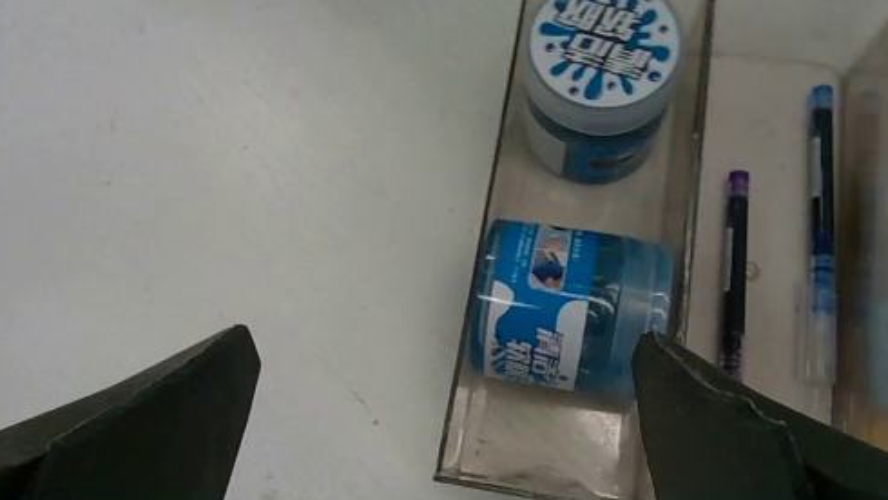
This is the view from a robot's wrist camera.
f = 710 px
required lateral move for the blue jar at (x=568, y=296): Right
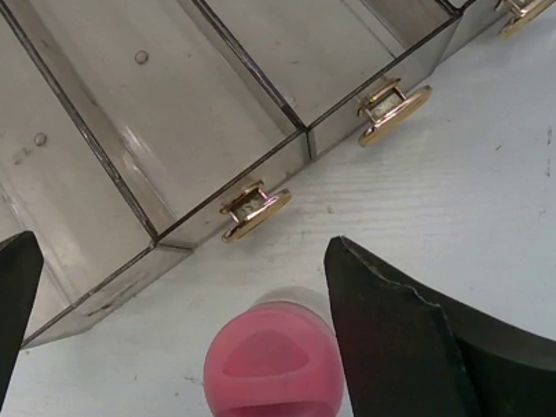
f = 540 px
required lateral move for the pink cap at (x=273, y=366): Right
